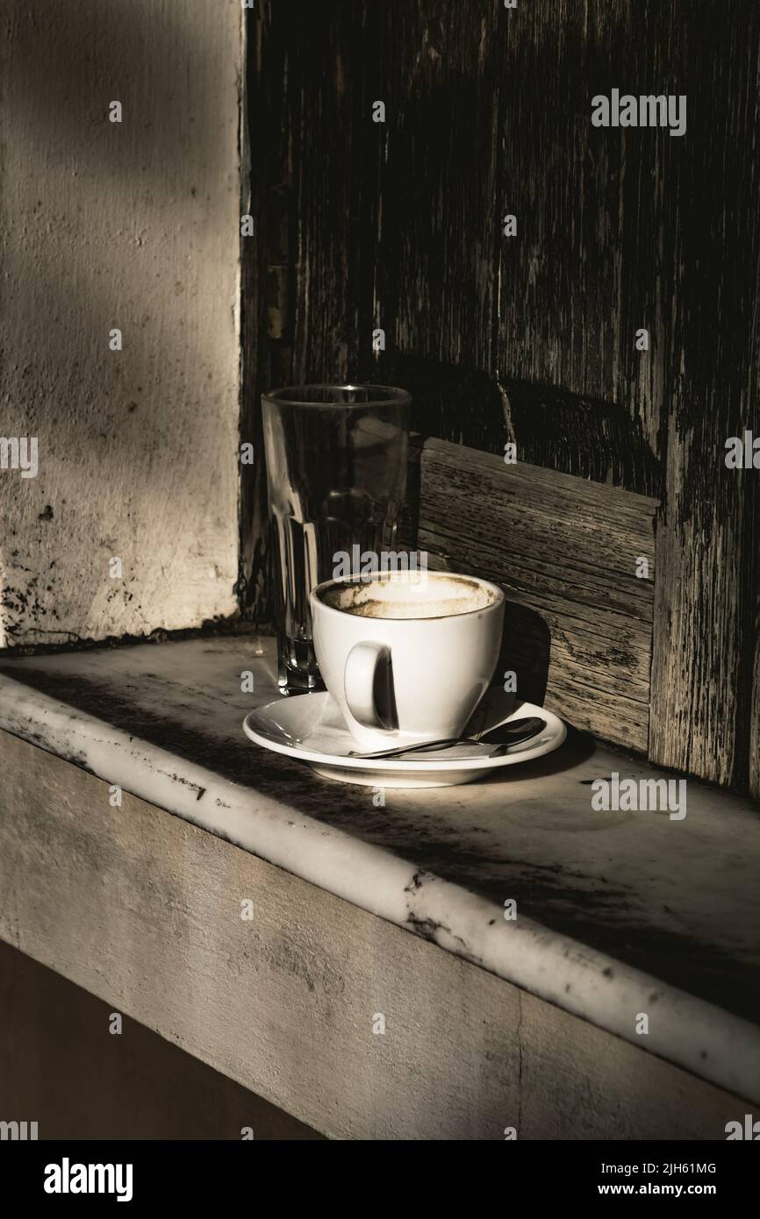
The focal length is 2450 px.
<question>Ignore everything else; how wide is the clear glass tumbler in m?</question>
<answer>0.065</answer>
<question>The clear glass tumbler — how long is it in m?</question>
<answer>0.156</answer>
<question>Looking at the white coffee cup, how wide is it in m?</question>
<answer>0.084</answer>
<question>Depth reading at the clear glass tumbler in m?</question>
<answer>1.214</answer>
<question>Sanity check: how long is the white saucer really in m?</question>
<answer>0.144</answer>
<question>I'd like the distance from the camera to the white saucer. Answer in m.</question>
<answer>1.129</answer>
